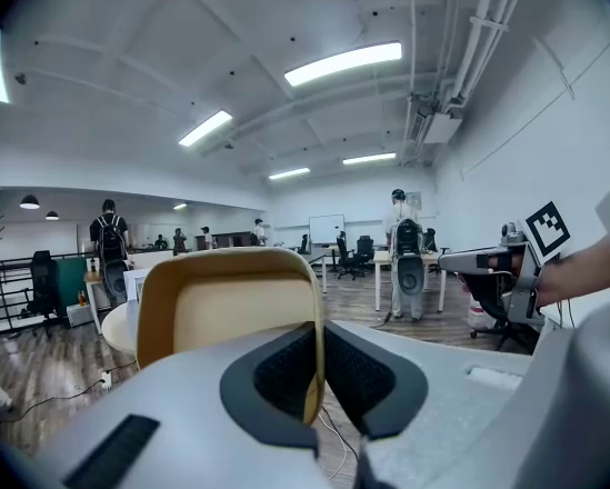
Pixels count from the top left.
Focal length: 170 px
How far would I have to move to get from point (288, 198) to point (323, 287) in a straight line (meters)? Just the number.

3.94

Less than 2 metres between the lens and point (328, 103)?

no

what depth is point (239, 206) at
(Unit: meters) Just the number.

5.41

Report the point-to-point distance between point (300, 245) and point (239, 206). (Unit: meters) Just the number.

2.56

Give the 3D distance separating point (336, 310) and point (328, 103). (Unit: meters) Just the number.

3.64

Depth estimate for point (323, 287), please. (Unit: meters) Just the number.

3.50

